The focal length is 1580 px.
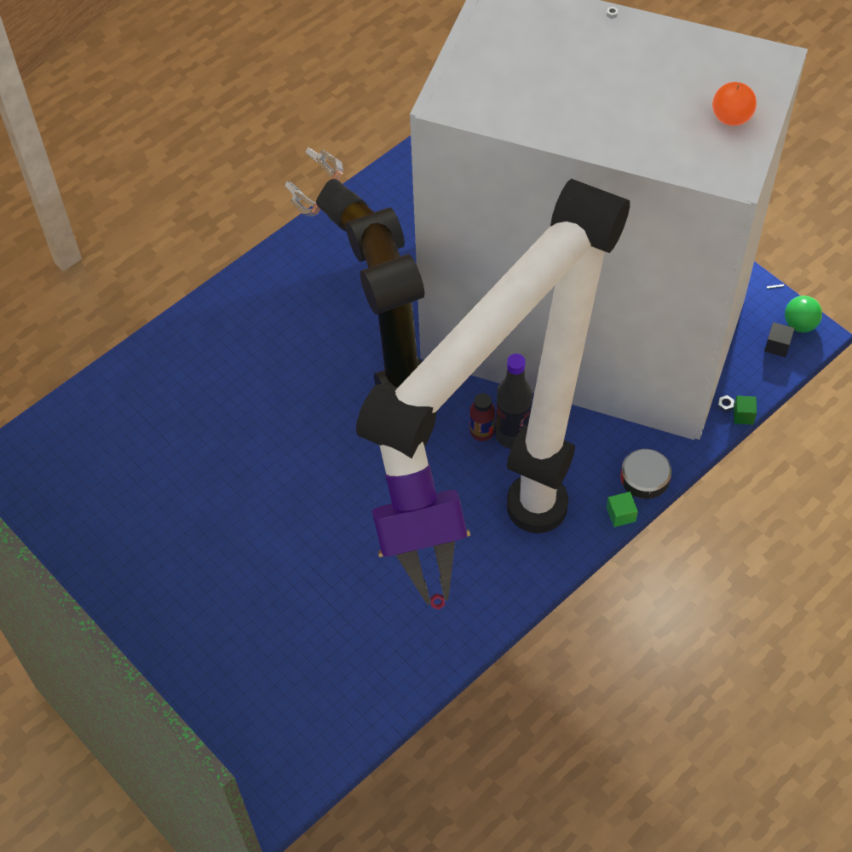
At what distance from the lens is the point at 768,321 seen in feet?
9.525

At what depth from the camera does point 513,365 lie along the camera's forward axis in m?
2.587

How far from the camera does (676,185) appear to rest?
2249mm

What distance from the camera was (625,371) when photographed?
8.770ft

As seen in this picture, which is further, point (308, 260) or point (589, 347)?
point (308, 260)

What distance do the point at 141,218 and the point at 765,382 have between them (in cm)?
203.7

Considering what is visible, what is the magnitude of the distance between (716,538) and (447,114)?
5.545 feet

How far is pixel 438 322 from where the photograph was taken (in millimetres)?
2752

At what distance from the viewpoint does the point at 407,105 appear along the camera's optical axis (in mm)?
4452

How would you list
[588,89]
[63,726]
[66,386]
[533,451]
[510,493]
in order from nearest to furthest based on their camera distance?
1. [588,89]
2. [533,451]
3. [510,493]
4. [66,386]
5. [63,726]

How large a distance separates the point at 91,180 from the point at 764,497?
200.4 cm

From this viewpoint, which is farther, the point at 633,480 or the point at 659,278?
the point at 633,480

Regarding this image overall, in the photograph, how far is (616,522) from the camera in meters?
2.672

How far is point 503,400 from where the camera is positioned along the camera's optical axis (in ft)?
8.708

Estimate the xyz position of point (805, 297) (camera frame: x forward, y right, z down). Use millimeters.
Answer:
(2852, 686, -232)

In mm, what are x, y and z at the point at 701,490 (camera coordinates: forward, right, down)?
(3779, 660, 154)

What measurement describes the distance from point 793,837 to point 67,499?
66.57 inches

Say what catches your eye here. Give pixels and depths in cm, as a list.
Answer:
- ball (803, 313): 283.7 cm
- block (745, 410): 275.8 cm
